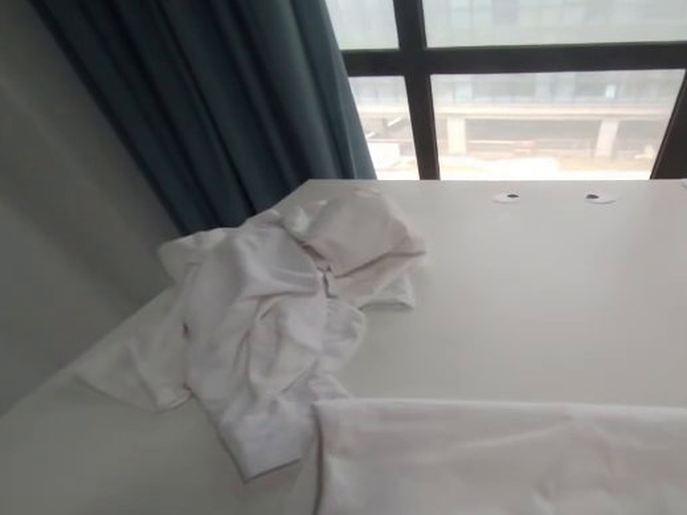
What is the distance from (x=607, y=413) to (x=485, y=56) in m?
1.37

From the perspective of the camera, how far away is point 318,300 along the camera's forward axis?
54.4 cm

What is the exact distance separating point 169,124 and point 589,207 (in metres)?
1.16

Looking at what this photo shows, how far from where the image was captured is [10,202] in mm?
1554

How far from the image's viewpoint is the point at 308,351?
47.8 cm

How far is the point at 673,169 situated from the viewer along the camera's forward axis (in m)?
1.18

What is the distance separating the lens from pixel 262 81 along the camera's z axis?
1.33 metres

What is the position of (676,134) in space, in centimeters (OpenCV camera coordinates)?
(95.5, -49.6, 114.1)

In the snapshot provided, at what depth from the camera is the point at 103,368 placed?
0.54m

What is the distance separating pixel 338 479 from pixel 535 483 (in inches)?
6.27

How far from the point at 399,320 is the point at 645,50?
1254 mm

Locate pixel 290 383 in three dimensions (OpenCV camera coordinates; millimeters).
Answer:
(-58, 175, 443)

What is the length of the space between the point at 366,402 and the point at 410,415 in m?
0.05

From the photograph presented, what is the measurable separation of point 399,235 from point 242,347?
29.9 cm

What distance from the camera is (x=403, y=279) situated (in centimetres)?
62.1

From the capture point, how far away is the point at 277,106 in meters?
1.36

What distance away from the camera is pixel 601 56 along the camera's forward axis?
1.18 metres

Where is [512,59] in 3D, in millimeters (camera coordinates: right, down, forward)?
(478, -721, 1276)
